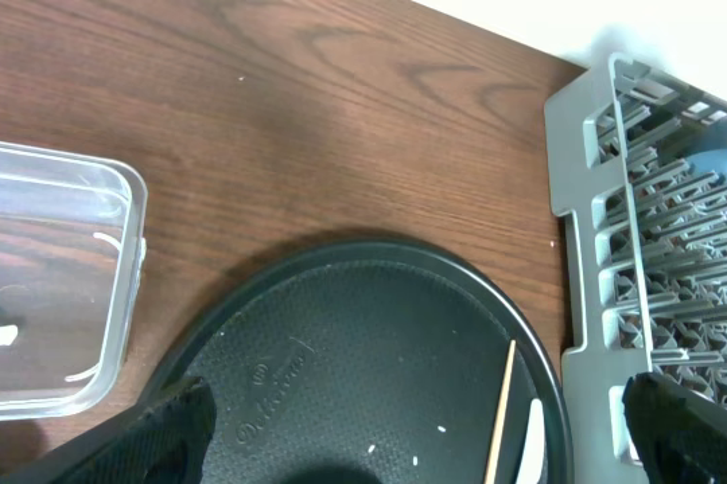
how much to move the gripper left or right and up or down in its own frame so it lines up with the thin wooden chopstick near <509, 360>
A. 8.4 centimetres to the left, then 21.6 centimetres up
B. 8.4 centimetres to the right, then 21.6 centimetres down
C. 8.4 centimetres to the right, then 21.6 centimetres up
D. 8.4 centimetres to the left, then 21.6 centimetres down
B
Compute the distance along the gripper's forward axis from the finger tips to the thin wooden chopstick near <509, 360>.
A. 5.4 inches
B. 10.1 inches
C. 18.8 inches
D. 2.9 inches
B
